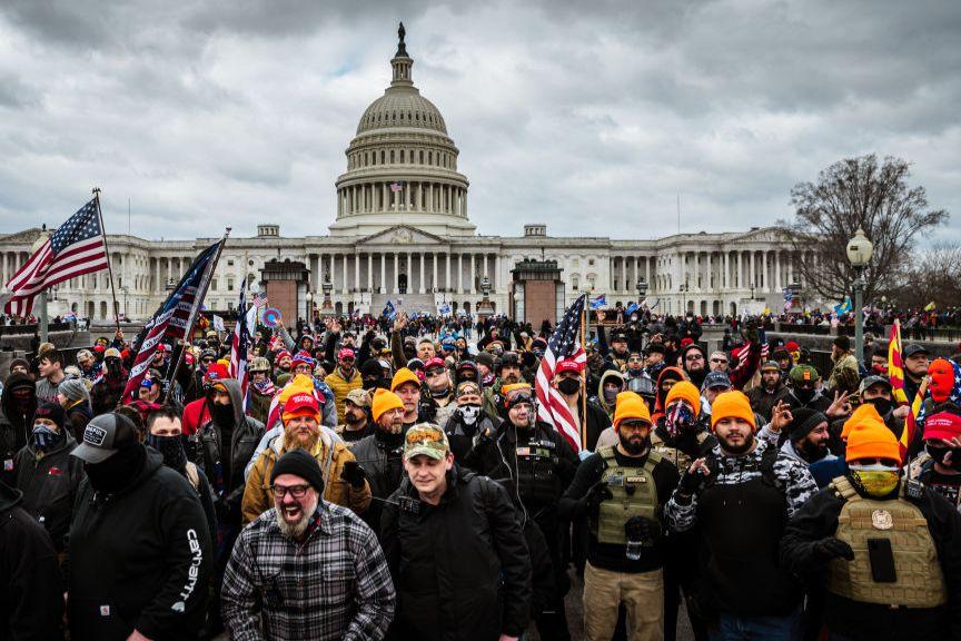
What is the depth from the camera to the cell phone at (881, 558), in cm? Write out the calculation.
Opposite edges: (878, 538), (885, 583)
Real size parallel to the image plane ≈ 23.9 cm
Size in the image = √((885 - 878)² + (583 - 538)²) = 46 px
Focal length ≈ 780 px
Distance from the camera = focal length · real size / size in the image = 780 · 23.9 / 46 = 405.3 cm
